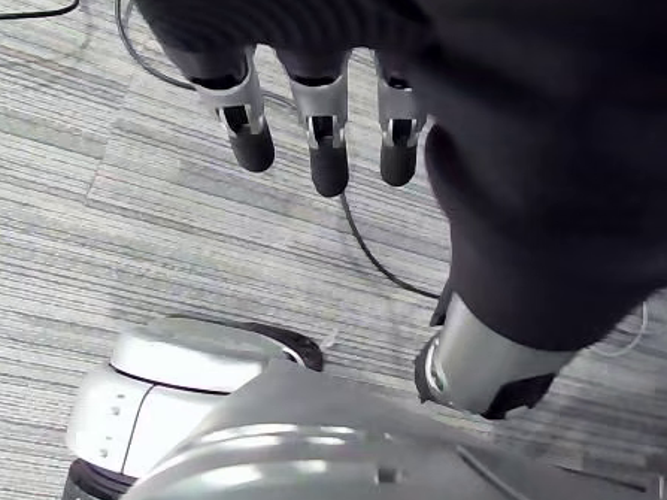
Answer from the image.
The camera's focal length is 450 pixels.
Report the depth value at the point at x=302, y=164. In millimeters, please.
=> Approximately 606 mm
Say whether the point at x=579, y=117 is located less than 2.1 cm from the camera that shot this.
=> No
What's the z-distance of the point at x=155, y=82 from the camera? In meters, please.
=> Approximately 0.59 m
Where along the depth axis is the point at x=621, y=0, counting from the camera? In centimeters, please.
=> Approximately 4 cm
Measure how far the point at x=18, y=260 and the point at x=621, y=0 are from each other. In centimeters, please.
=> Approximately 60 cm
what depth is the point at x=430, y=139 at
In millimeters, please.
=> Approximately 72 mm
